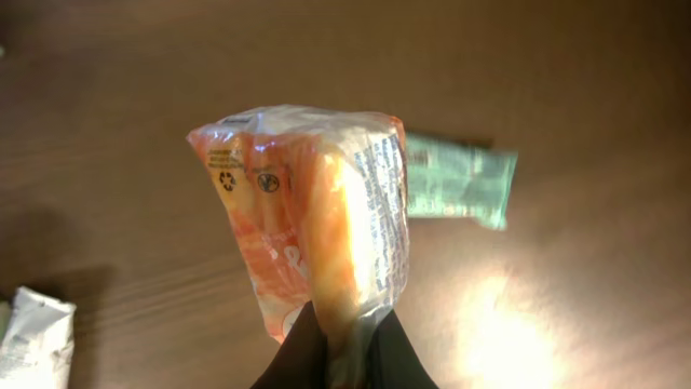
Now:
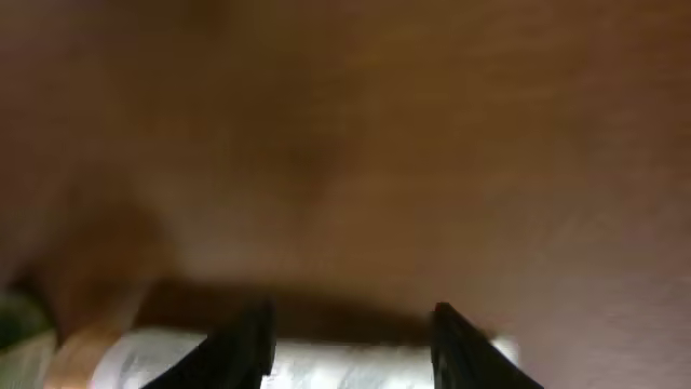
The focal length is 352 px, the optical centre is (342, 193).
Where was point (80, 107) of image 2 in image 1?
out of view
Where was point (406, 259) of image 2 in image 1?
[199, 195]
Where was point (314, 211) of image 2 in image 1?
[146, 185]
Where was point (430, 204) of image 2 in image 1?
[202, 167]
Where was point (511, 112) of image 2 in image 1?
[225, 116]
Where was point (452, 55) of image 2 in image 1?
[192, 94]
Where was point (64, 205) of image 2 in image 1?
out of view
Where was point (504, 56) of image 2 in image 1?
[215, 91]
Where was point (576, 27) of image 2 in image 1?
[242, 73]
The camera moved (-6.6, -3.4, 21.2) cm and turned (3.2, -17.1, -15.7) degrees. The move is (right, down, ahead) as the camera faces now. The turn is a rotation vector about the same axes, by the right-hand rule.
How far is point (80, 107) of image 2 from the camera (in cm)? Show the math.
Match in image 1: out of view, so can't triangulate
Depth by eye ≈ 21.6 cm
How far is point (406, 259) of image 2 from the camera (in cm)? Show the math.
Match in image 1: (199, 195)
Lens distortion: small
With the camera's turn undone = (199, 195) rotated by (-3.2, 17.1, 15.7) degrees = (312, 191)
Disparity in x = 312 - 406 = -94 px
Pixels from centre = 312 - 342 = -30 px
Depth = (focal length × move right - pixels from centre × move ahead) / disparity = (352 × (-6.6) - (-30) × 21.2) / (-94) = (-2323.2 - (-636)) / (-94) = -1687.2 / (-94) = 17.9 cm
